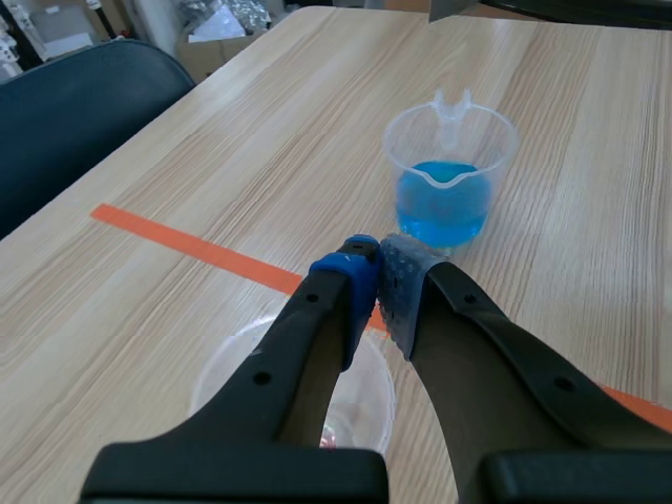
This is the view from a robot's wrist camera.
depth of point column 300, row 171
17.0 inches.
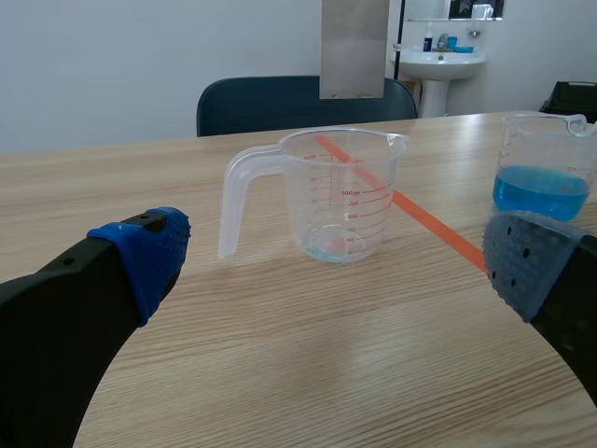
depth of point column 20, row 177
17.9 inches.
